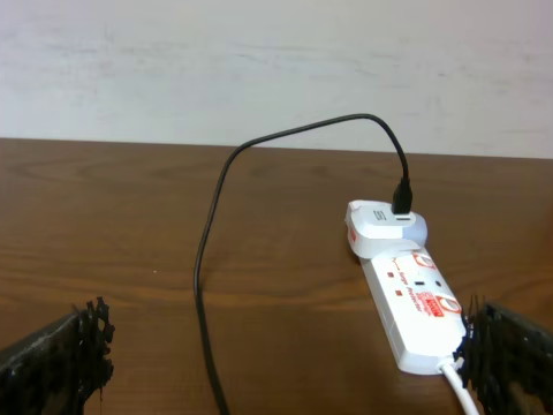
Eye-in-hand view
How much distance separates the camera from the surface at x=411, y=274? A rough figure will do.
31cm
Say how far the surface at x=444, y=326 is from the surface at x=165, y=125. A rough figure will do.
49cm
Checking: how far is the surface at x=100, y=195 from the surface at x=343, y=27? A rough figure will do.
40cm
